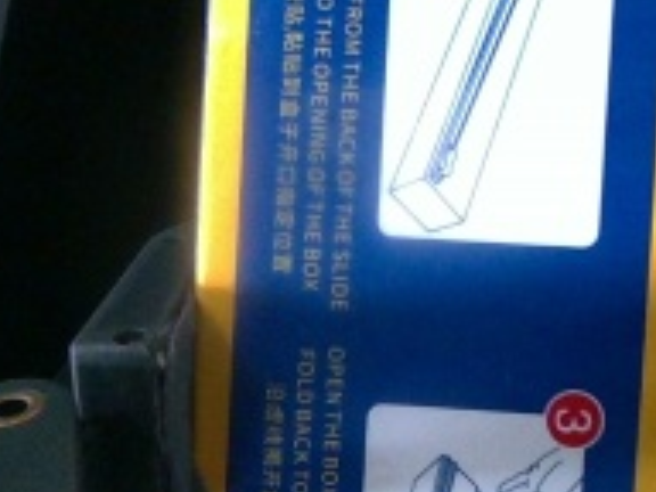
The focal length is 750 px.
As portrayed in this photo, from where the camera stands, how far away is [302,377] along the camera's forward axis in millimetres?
83

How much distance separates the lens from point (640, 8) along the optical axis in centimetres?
7.9

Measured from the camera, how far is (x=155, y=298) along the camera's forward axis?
0.081 metres

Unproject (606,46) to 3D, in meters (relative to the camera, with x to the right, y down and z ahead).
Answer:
(0.030, -0.022, 0.080)

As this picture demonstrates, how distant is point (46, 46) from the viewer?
853 mm

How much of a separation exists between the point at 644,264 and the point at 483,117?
24 mm

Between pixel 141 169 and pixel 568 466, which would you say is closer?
pixel 568 466

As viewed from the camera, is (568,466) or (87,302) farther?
(87,302)

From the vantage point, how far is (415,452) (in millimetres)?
83

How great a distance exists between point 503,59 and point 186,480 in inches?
2.26

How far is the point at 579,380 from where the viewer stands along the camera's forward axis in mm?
81

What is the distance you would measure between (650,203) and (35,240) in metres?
0.864

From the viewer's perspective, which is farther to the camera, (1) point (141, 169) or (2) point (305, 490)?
(1) point (141, 169)

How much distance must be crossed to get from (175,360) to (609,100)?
0.176ft

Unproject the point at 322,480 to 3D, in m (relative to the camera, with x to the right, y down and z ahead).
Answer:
(-0.001, 0.026, 0.084)

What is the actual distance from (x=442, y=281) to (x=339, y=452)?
0.073ft

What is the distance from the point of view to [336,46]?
0.268 feet

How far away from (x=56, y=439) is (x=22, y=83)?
86.4 centimetres

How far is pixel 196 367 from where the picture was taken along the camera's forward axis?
84mm

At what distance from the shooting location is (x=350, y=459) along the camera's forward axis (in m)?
0.083

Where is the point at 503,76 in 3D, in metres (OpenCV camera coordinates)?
(0.019, -0.018, 0.080)
